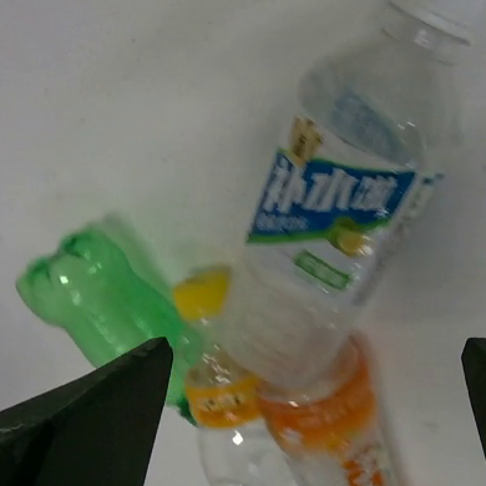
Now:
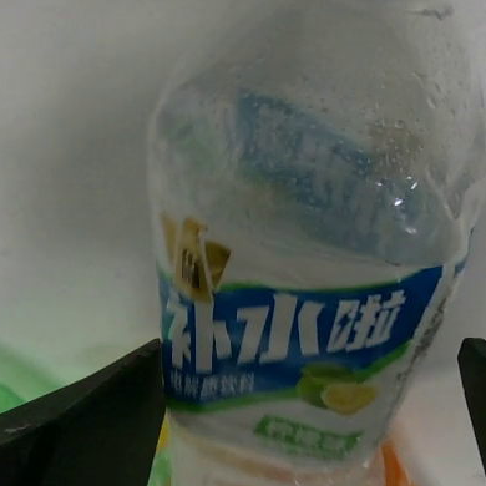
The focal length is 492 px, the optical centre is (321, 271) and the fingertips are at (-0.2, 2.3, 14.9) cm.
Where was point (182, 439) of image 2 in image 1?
[247, 266]
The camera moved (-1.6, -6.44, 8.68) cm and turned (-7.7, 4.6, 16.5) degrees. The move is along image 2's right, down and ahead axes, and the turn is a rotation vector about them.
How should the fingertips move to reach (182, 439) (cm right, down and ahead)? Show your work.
Same point in image 1: (247, 266)
Lens distortion: small
Without the rotation = (247, 266) rotated by (7.7, -4.6, -16.5) degrees = (198, 227)
Shift in y = 227 - 439 = -212 px
Pixels from centre = 227 - 271 = -44 px
Depth = (focal length * move down - pixels from centre * move ahead) / shift = (492 * (-6.44) - (-44) * 8.68) / (-212) = (-3168.48 - (-381.92)) / (-212) = -2786.56 / (-212) = 13.1 cm
Right of the camera = (x - centre x) * depth / focal length = (182 - 321) * 13.1 / 492 = -3.7 cm
Down from the camera = (y - centre y) * depth / focal length = (439 - 271) * 13.1 / 492 = 4.5 cm
From the fingertips = (right, down, depth) - fingertips = (-3.7, 4.5, 13.1) - (-0.2, 2.3, 14.9) = (-3.5, 2.2, -1.8) cm
Between the fingers? maybe
